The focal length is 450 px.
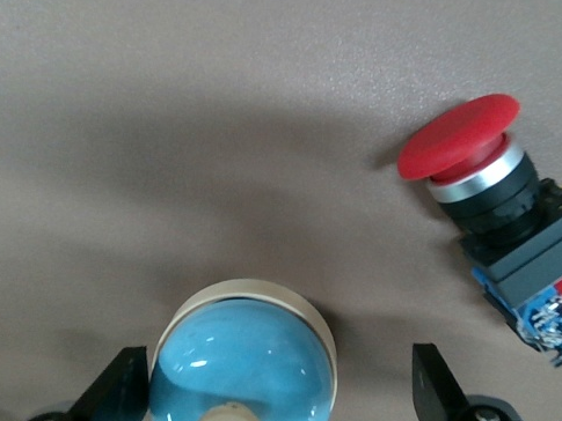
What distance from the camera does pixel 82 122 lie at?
0.505ft

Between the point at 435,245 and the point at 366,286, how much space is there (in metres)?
0.028

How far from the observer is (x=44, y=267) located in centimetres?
16.5

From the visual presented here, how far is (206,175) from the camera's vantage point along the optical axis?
0.507 feet

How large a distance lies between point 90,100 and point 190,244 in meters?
0.059

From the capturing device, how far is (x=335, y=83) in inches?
5.72

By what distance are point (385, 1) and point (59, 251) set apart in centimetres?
14.0

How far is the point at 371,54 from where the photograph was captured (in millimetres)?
143

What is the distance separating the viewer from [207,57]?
0.481 ft

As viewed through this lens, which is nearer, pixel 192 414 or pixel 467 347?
pixel 192 414

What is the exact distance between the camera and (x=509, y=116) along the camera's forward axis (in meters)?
0.113

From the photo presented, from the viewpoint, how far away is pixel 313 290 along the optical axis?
0.525 ft

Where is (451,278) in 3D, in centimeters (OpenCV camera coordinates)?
(6.0, 2.4, 15.5)

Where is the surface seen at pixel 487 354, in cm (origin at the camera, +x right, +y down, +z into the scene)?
(7.5, 5.2, 16.0)

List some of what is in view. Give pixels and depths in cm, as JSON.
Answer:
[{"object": "red push button", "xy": [504, 212], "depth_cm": 12.0}]

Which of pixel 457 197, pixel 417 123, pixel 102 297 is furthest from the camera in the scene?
pixel 102 297

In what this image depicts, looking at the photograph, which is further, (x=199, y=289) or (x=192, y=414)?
(x=199, y=289)
